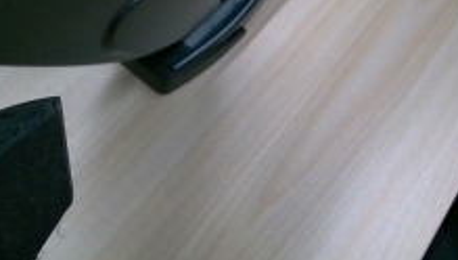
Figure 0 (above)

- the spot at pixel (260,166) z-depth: 197 millimeters.
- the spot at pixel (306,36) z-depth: 221 millimeters.
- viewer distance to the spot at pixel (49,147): 86 millimeters.
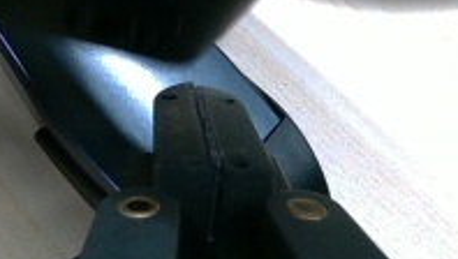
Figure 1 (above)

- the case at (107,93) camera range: 114 millimeters.
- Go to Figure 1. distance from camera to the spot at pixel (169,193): 82 millimeters.
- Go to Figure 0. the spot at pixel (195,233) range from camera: 185 millimeters.
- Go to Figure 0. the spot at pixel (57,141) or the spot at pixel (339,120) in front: The spot at pixel (57,141).
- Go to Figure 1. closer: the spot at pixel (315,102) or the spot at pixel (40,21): The spot at pixel (40,21).
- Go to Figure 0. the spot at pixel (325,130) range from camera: 206 millimeters.
